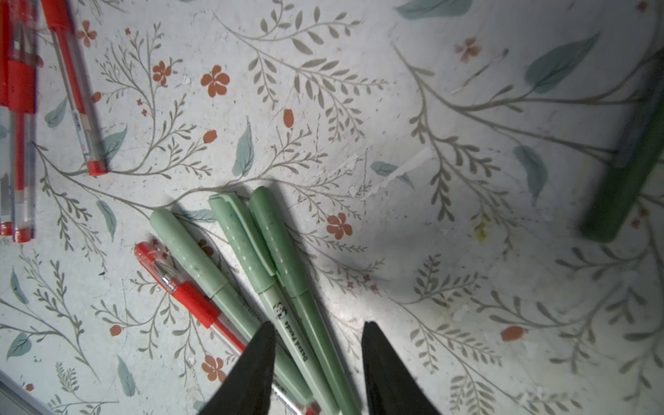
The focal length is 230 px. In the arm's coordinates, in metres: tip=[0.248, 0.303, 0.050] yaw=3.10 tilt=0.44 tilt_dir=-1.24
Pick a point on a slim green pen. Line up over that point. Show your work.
Slim green pen: pixel (190, 255)
Spot straight below the gripper: (334, 294)
Offset right in the image ≈ -0.083 m
Offset up in the image ≈ 0.021 m
Image right, in the arm's axes = (cos(yaw), sin(yaw)) = (cos(3.10), sin(3.10)) = (-0.999, 0.042)
Image up, in the arm's axes = (-sin(yaw), cos(yaw)) = (-0.042, -0.999)
Move = offset right × image right + offset up × image up = -0.083 × (-0.999, 0.042) + 0.021 × (-0.042, -0.999) = (0.082, -0.024) m
Target = tip + move = (0.248, 0.303) + (0.082, -0.024) = (0.330, 0.279) m
Length of the move = √(0.082² + (-0.024)²) = 0.085 m
Already lined up (within 0.02 m)? 0.085 ≥ 0.02, so no
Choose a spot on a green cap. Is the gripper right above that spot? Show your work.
Green cap: pixel (264, 208)
Spot straight below the gripper: (334, 294)
Offset right in the image ≈ -0.036 m
Offset up in the image ≈ 0.047 m
Image right, in the arm's axes = (cos(yaw), sin(yaw)) = (cos(3.10), sin(3.10)) = (-0.999, 0.042)
Image up, in the arm's axes = (-sin(yaw), cos(yaw)) = (-0.042, -0.999)
Move = offset right × image right + offset up × image up = -0.036 × (-0.999, 0.042) + 0.047 × (-0.042, -0.999) = (0.034, -0.048) m
Target = tip + move = (0.248, 0.303) + (0.034, -0.048) = (0.282, 0.255) m
Length of the move = √(0.034² + (-0.048)²) = 0.059 m
Lined up (within 0.02 m)? 0.059 ≥ 0.02, so no
